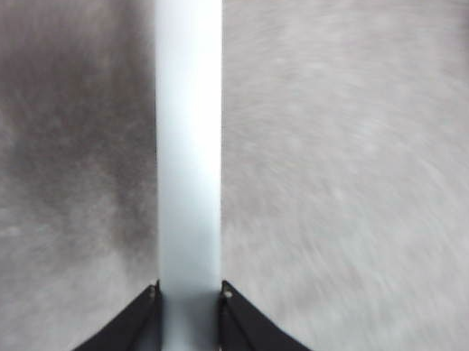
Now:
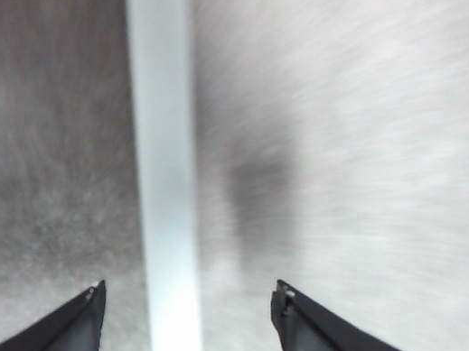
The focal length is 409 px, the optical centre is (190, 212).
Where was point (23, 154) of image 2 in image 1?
[85, 173]
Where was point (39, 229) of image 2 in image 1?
[102, 221]
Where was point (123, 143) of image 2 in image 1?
[148, 156]
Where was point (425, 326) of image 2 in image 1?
[385, 255]
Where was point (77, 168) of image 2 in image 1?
[121, 177]
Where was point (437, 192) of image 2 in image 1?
[373, 157]
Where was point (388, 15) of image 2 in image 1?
[312, 43]
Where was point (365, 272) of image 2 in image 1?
[332, 221]
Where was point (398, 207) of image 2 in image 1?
[346, 172]
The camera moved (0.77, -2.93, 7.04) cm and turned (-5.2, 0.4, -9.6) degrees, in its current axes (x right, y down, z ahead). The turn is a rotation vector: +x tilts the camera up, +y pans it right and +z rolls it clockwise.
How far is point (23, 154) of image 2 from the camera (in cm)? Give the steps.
Same point in image 1: (85, 173)
Lens distortion: small
With the camera's turn undone = (85, 173) rotated by (5.2, -0.4, 9.6) degrees = (92, 118)
Disparity in x = 92 - 23 = 69 px
Pixels from centre = 92 - 190 = -98 px
Depth = (focal length × move right - pixels from centre × move ahead) / disparity = (409 × 0.77 - (-98) × 7.04) / 69 = (314.93 - (-689.92)) / 69 = 1004.85 / 69 = 14.6 cm
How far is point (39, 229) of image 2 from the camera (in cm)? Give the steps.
Same point in image 1: (102, 221)
Lens distortion: small
With the camera's turn undone = (102, 221) rotated by (5.2, -0.4, 9.6) degrees = (102, 169)
Disparity in x = 102 - 39 = 63 px
Pixels from centre = 102 - 190 = -88 px
Depth = (focal length × move right - pixels from centre × move ahead) / disparity = (409 × 0.77 - (-88) × 7.04) / 63 = (314.93 - (-619.52)) / 63 = 934.45 / 63 = 14.8 cm
